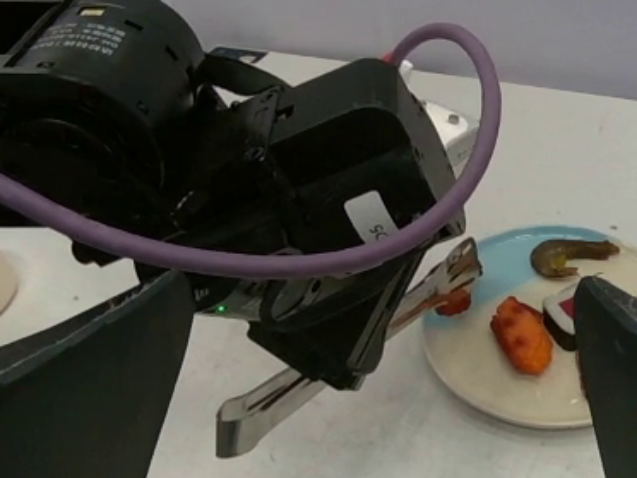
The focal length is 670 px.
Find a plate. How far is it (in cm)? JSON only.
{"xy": [466, 357], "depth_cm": 52.9}
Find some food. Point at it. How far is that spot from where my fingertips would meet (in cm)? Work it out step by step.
Where the fingertips would meet: pixel (379, 292), depth: about 14.9 cm
Food: pixel (519, 331), depth: about 51.1 cm
Forward = object depth - fingertip depth = 51.1 - 14.9 = 36.2 cm
Right of the fingertips: about 9.2 cm
Down from the fingertips: about 7.0 cm
Total distance = sqrt(forward^2 + right^2 + down^2) = sqrt(36.2^2 + 9.2^2 + 7.0^2) = 38.0 cm
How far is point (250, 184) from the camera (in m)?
0.226
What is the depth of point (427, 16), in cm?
86.2
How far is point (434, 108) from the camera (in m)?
0.341
